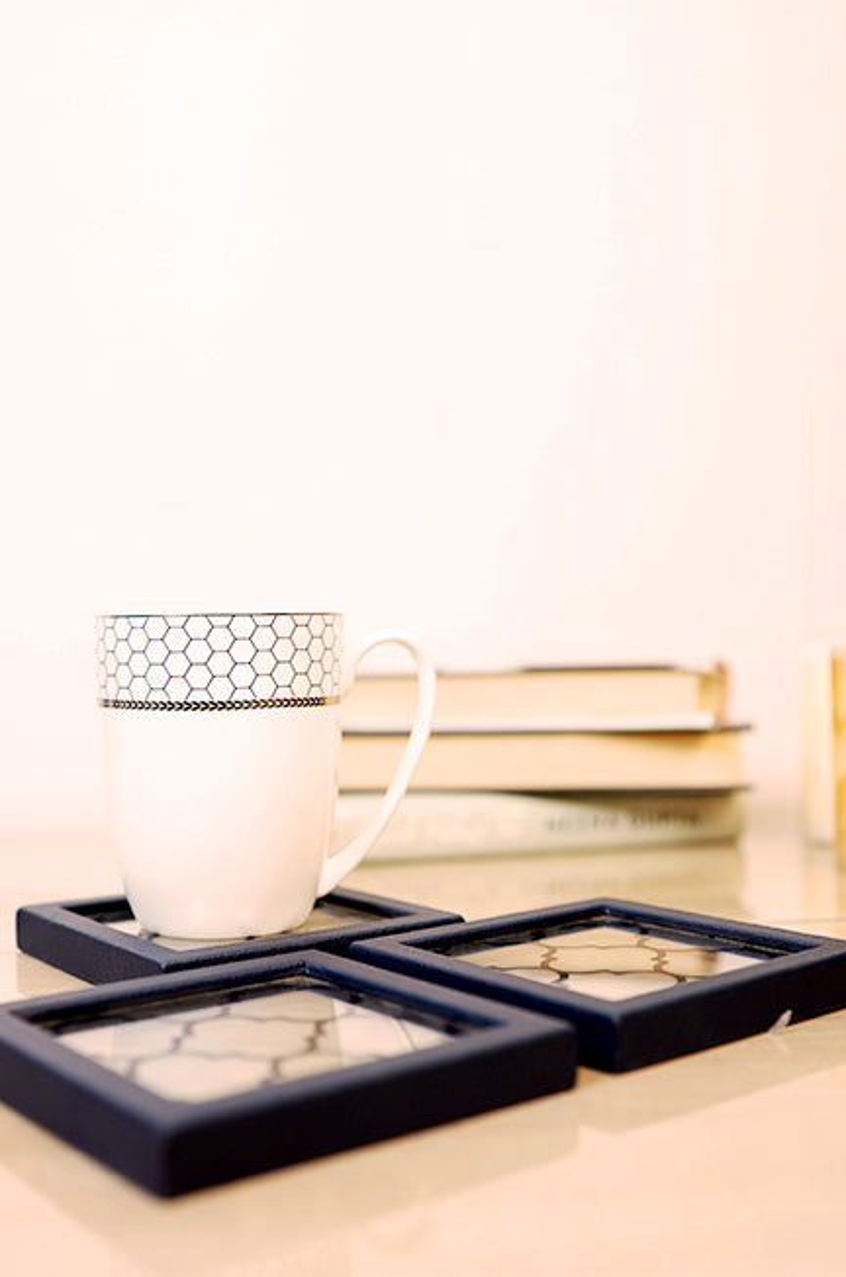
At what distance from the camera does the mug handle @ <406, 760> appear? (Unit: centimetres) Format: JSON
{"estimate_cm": 63.4}
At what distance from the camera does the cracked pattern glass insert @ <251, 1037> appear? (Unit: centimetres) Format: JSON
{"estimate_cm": 49.6}
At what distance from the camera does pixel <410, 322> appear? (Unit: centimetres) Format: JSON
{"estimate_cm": 102.3}
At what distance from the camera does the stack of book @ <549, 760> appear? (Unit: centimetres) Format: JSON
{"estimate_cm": 84.8}
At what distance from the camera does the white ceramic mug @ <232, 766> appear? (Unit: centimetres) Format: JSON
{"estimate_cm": 58.6}
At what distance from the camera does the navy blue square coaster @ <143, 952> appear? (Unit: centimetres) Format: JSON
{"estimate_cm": 56.2}
